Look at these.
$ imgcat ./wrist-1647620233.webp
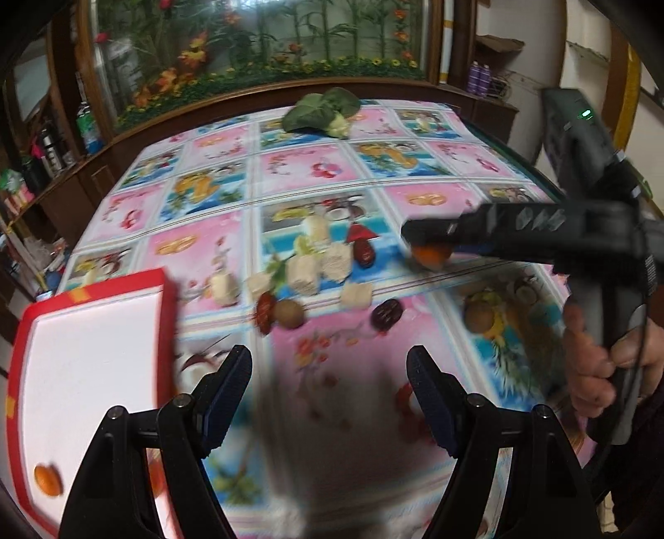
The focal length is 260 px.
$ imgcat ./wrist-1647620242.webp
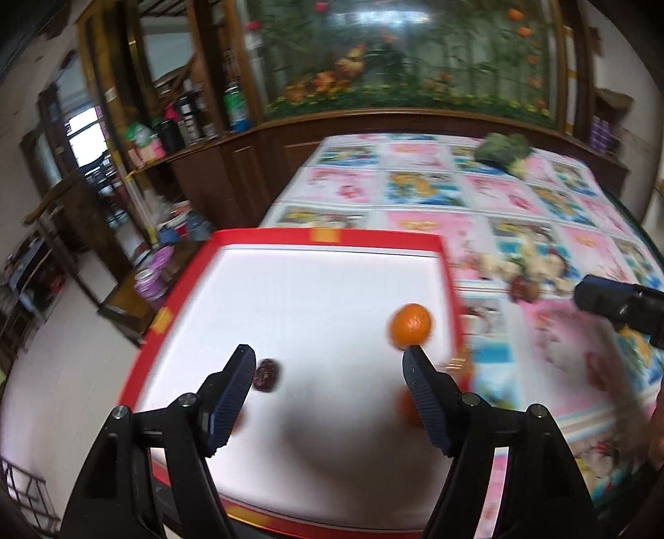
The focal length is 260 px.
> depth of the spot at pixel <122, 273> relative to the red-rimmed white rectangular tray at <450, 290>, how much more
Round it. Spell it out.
twenty-three inches
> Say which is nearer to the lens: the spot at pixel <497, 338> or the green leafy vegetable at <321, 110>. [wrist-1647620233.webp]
the spot at pixel <497, 338>
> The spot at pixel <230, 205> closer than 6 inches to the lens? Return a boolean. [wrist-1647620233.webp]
false
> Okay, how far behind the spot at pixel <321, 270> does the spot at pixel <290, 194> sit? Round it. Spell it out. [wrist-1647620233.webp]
three inches
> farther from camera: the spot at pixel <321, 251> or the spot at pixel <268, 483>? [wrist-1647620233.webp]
the spot at pixel <321, 251>
